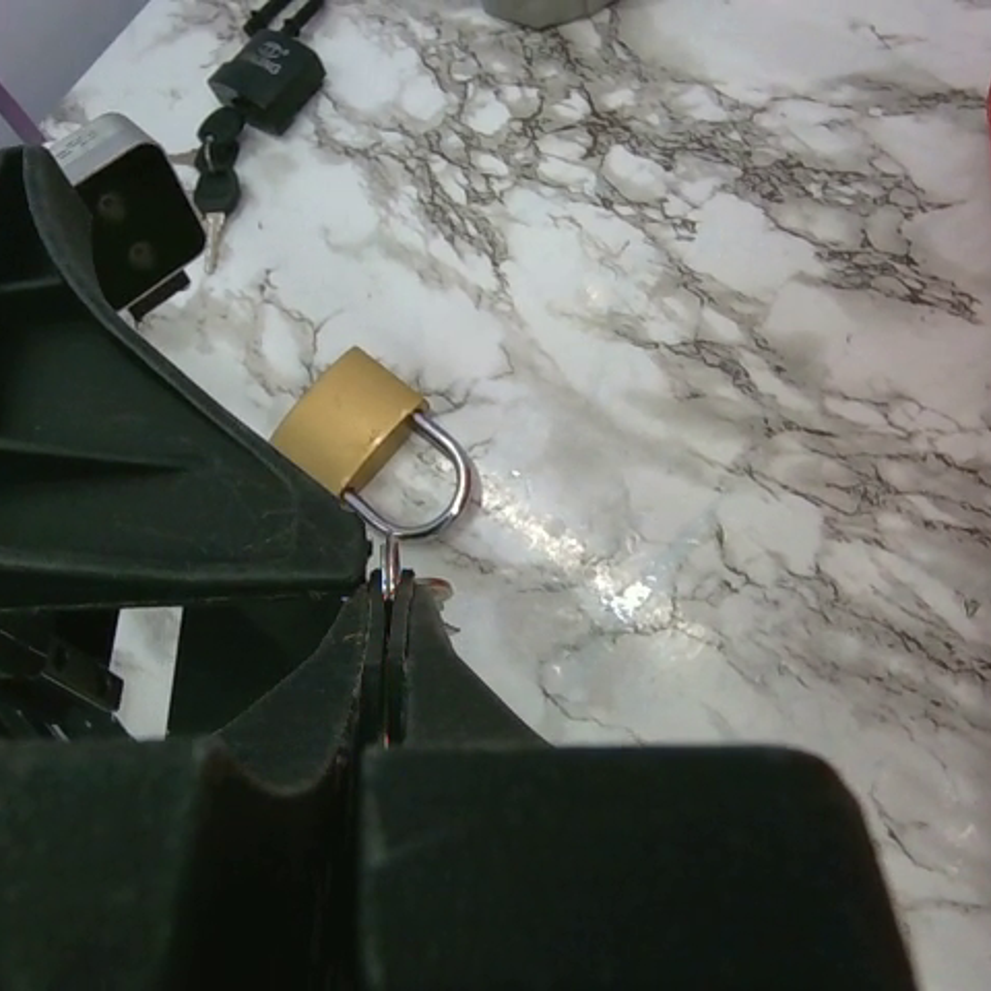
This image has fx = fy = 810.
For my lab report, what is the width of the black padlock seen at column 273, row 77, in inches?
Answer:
around 1.9 in
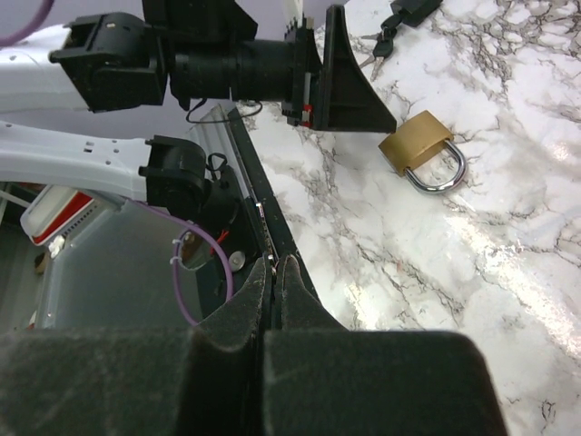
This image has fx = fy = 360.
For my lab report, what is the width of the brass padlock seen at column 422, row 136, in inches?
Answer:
around 2.4 in
